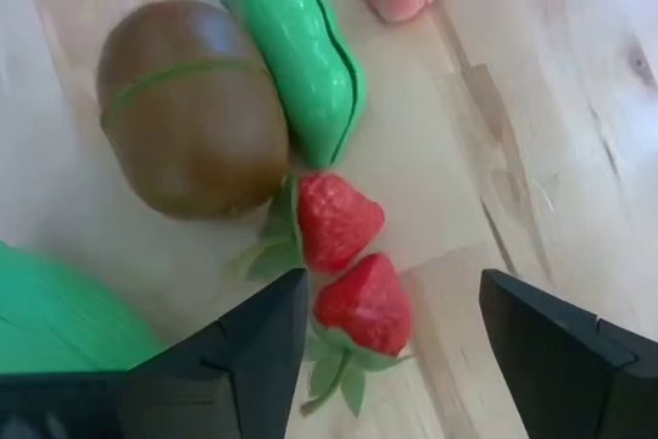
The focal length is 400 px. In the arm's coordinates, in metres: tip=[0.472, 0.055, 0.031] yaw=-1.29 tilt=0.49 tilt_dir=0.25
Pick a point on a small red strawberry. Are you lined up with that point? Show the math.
Small red strawberry: pixel (362, 304)
Spot straight below the gripper: (399, 283)
Offset right in the image: about -0.012 m
Offset up in the image: about -0.006 m
Image right, in the arm's axes = (cos(yaw), sin(yaw)) = (cos(-1.29), sin(-1.29)) = (0.277, -0.961)
Image up, in the arm's axes = (-sin(yaw), cos(yaw)) = (0.961, 0.277)
Move = offset right * image right + offset up * image up = -0.012 * (0.277, -0.961) + (-0.006) * (0.961, 0.277) = (-0.009, 0.010) m
Target = tip + move = (0.472, 0.055) + (-0.009, 0.010) = (0.463, 0.065) m
Distance to move = sqrt((-0.009)^2 + 0.010^2) = 0.013 m
Lined up (within 0.02 m)? 0.013 < 0.02, so yes
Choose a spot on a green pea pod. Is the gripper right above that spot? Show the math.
Green pea pod: pixel (291, 24)
Spot straight below the gripper: (399, 283)
Offset right in the image: about -0.036 m
Offset up in the image: about 0.079 m
Image right, in the arm's axes = (cos(yaw), sin(yaw)) = (cos(-1.29), sin(-1.29)) = (0.277, -0.961)
Image up, in the arm's axes = (-sin(yaw), cos(yaw)) = (0.961, 0.277)
Move = offset right * image right + offset up * image up = -0.036 * (0.277, -0.961) + 0.079 * (0.961, 0.277) = (0.066, 0.056) m
Target = tip + move = (0.472, 0.055) + (0.066, 0.056) = (0.538, 0.111) m
Distance to move = sqrt(0.066^2 + 0.056^2) = 0.087 m
Lined up (within 0.02 m)? 0.087 >= 0.02, so no
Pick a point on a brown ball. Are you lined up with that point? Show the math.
Brown ball: pixel (191, 110)
Spot straight below the gripper: (399, 283)
Offset right in the image: about -0.056 m
Offset up in the image: about 0.044 m
Image right, in the arm's axes = (cos(yaw), sin(yaw)) = (cos(-1.29), sin(-1.29)) = (0.277, -0.961)
Image up, in the arm's axes = (-sin(yaw), cos(yaw)) = (0.961, 0.277)
Move = offset right * image right + offset up * image up = -0.056 * (0.277, -0.961) + 0.044 * (0.961, 0.277) = (0.027, 0.066) m
Target = tip + move = (0.472, 0.055) + (0.027, 0.066) = (0.499, 0.121) m
Distance to move = sqrt(0.027^2 + 0.066^2) = 0.071 m
Lined up (within 0.02 m)? 0.071 >= 0.02, so no
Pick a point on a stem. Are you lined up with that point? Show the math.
Stem: pixel (238, 266)
Spot straight below the gripper: (399, 283)
Offset right in the image: about -0.056 m
Offset up in the image: about 0.005 m
Image right, in the arm's axes = (cos(yaw), sin(yaw)) = (cos(-1.29), sin(-1.29)) = (0.277, -0.961)
Image up, in the arm's axes = (-sin(yaw), cos(yaw)) = (0.961, 0.277)
Move = offset right * image right + offset up * image up = -0.056 * (0.277, -0.961) + 0.005 * (0.961, 0.277) = (-0.011, 0.055) m
Target = tip + move = (0.472, 0.055) + (-0.011, 0.055) = (0.461, 0.110) m
Distance to move = sqrt((-0.011)^2 + 0.055^2) = 0.056 m
Lined up (within 0.02 m)? 0.056 >= 0.02, so no
